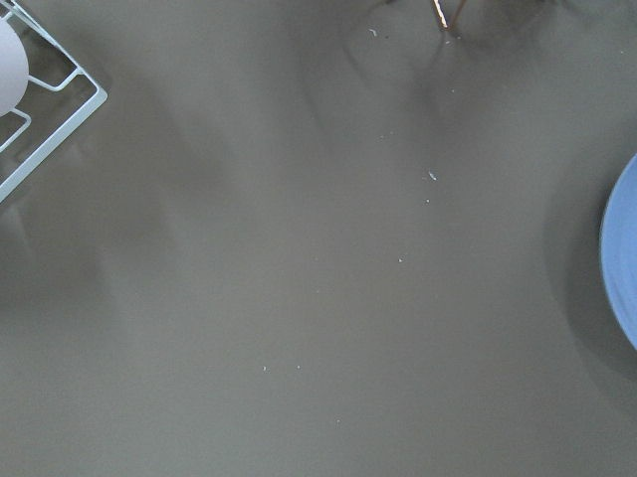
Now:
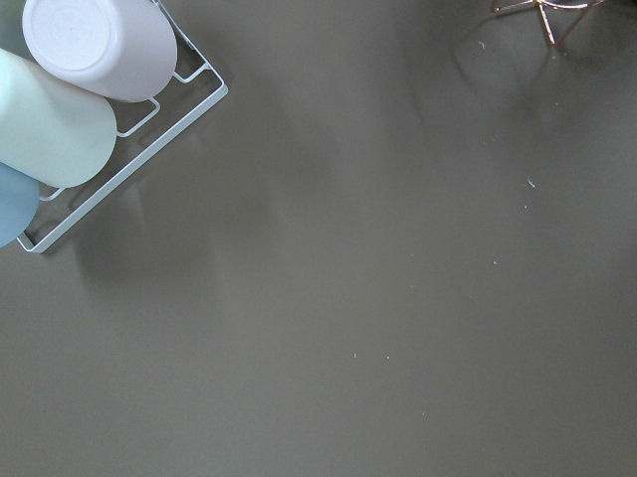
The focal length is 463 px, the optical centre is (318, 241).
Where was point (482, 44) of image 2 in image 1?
[373, 31]
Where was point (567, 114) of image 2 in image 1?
[464, 101]
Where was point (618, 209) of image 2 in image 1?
[520, 196]
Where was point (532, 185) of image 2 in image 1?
[434, 177]
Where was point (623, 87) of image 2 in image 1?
[519, 70]
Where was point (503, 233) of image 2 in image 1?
[406, 229]
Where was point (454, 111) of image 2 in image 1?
[349, 105]
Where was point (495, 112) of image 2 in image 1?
[391, 103]
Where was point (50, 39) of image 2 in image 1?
out of view
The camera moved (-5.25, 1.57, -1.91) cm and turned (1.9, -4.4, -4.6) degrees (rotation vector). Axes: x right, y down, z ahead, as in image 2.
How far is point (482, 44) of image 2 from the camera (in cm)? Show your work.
Match in image 1: (373, 31)
Lens distortion: small
Corrected for the turn = (373, 31) rotated by (-1.9, 4.4, 4.6) degrees = (425, 53)
Disparity in x = 425 - 482 = -57 px
Pixels from centre = 425 - 318 = 107 px
Depth = (focal length · move right - pixels from centre · move ahead) / disparity = (463 · (-5.25) - 107 · (-1.91)) / (-57) = (-2430.75 - (-204.37)) / (-57) = -2226.38 / (-57) = 39.1 cm
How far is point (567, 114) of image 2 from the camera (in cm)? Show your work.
Match in image 1: (464, 101)
Lens distortion: small
Corrected for the turn = (464, 101) rotated by (-1.9, 4.4, 4.6) degrees = (513, 128)
Disparity in x = 513 - 567 = -54 px
Pixels from centre = 513 - 318 = 195 px
Depth = (focal length · move right - pixels from centre · move ahead) / disparity = (463 · (-5.25) - 195 · (-1.91)) / (-54) = (-2430.75 - (-372.45)) / (-54) = -2058.3 / (-54) = 38.1 cm
